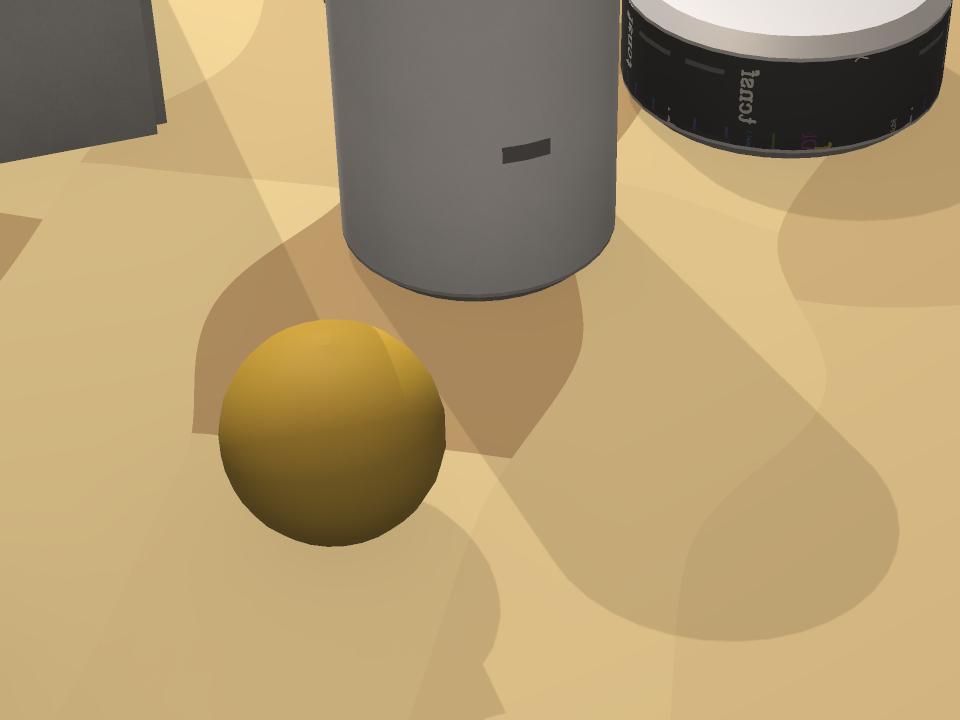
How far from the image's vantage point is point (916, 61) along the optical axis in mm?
521

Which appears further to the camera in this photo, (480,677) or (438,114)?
(438,114)

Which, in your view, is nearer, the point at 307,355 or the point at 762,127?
the point at 307,355

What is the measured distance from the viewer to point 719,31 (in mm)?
513

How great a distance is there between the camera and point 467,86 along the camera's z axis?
44.3 centimetres

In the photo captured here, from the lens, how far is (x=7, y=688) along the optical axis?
1.273 ft

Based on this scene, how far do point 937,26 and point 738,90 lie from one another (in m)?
0.054

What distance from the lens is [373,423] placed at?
39.0 cm

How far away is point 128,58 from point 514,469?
6.63 inches

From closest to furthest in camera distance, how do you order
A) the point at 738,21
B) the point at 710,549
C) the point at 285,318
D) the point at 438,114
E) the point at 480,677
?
the point at 480,677 < the point at 710,549 < the point at 438,114 < the point at 285,318 < the point at 738,21

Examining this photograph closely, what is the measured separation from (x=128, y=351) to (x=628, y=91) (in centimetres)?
15.8

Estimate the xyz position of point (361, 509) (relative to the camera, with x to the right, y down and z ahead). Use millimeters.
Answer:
(-22, 28, 394)

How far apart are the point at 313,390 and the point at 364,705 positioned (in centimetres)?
5.9

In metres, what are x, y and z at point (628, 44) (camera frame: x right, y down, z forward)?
(0.039, -0.082, 0.542)

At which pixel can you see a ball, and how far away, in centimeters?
(332, 432), 38.8 centimeters

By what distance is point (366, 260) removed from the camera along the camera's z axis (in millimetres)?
486

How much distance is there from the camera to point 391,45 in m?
0.443

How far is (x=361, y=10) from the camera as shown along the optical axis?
443mm
